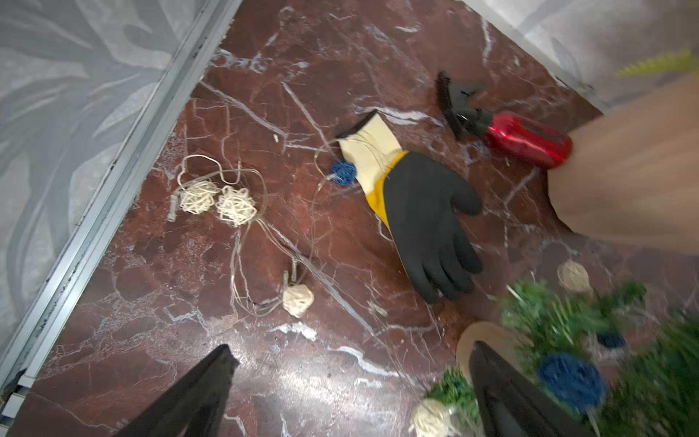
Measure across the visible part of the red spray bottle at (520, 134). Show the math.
Actual size: about 18.5 cm
Edge pixels: (438, 101), (569, 154)
Size in pixels = sqrt((569 - 438)^2 + (154 - 101)^2) = 141 px
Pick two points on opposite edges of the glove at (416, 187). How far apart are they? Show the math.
Actual size: about 24.5 cm
Edge pixels: (375, 111), (472, 289)
Size in pixels = sqrt((472 - 375)^2 + (289 - 111)^2) = 203 px
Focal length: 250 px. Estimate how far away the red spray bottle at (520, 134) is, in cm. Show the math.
Distance = focal length * actual size / size in pixels = 250 * 18.5 / 141 = 32.8 cm
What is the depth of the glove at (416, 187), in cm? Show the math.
Distance = focal length * actual size / size in pixels = 250 * 24.5 / 203 = 30.2 cm
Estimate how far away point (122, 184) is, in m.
0.270
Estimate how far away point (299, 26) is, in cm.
29.5
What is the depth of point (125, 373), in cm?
25.1
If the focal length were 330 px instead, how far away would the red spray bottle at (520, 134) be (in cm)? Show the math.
Distance = focal length * actual size / size in pixels = 330 * 18.5 / 141 = 43.3 cm
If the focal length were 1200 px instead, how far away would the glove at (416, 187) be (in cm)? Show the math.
Distance = focal length * actual size / size in pixels = 1200 * 24.5 / 203 = 144.8 cm
